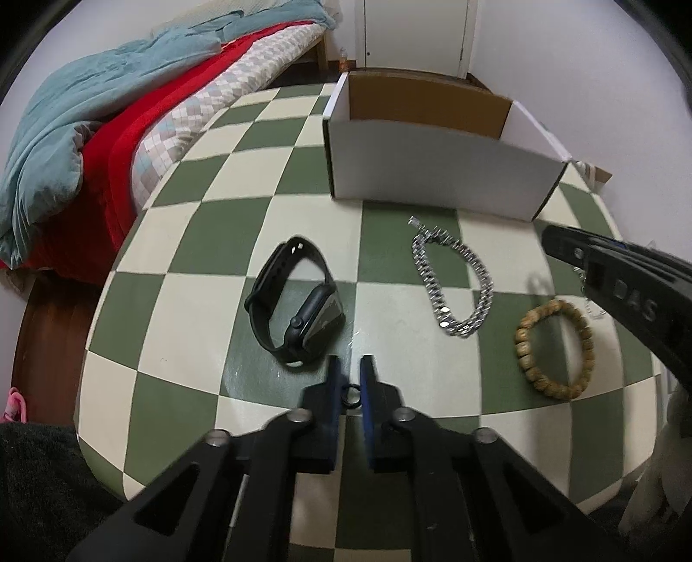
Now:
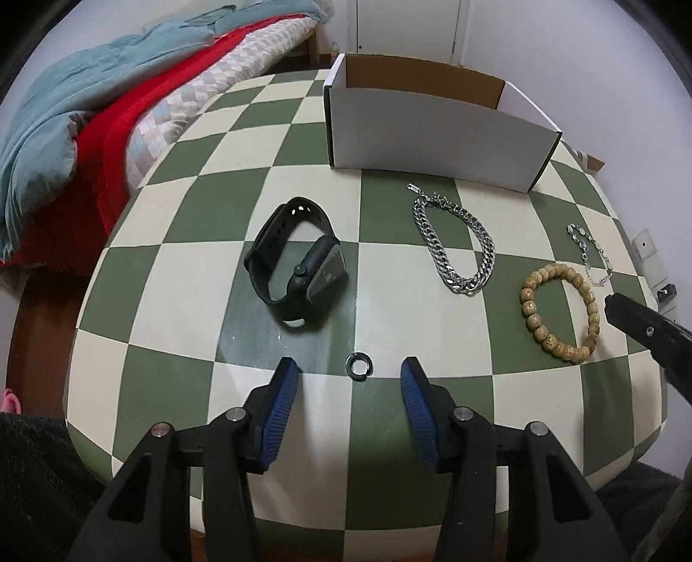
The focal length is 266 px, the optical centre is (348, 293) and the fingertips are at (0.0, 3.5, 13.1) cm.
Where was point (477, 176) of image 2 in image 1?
[480, 207]
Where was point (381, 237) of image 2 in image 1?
[379, 275]
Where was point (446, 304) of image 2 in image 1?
[440, 347]
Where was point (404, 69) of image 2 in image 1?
[408, 93]
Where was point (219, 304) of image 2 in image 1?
[222, 340]
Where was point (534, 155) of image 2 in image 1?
[539, 186]
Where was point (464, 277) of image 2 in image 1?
[459, 319]
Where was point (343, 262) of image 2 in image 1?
[339, 307]
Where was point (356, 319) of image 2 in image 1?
[351, 361]
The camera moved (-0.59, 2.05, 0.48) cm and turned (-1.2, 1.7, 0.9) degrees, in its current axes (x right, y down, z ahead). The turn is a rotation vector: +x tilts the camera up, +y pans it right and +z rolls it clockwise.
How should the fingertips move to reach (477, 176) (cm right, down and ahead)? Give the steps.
Same point in image 1: (480, 207)
Lens distortion: too large to triangulate
Depth ≈ 18.1 cm
Right of the camera ≈ 10.4 cm
Down from the camera ≈ -9.4 cm
From the fingertips = (right, down, depth) - fingertips = (10.4, -9.4, 18.1) - (0.0, 3.5, 13.1) = (10.4, -12.9, 5.0) cm
If I closed now, would that point be between the fingertips? no
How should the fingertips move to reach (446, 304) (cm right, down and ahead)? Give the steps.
Same point in image 1: (440, 347)
Lens distortion: too large to triangulate
Depth ≈ 14.0 cm
Right of the camera ≈ 5.5 cm
Down from the camera ≈ 0.6 cm
From the fingertips = (right, down, depth) - fingertips = (5.5, 0.6, 14.0) - (0.0, 3.5, 13.1) = (5.5, -2.9, 0.9) cm
If I closed now, would that point be between the fingertips? no
